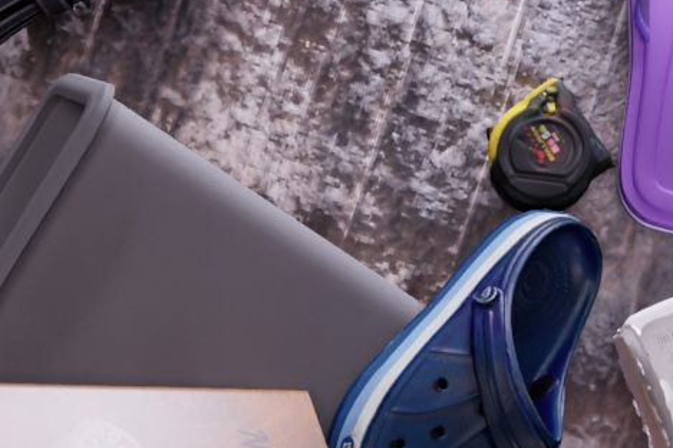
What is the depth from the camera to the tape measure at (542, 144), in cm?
81.5
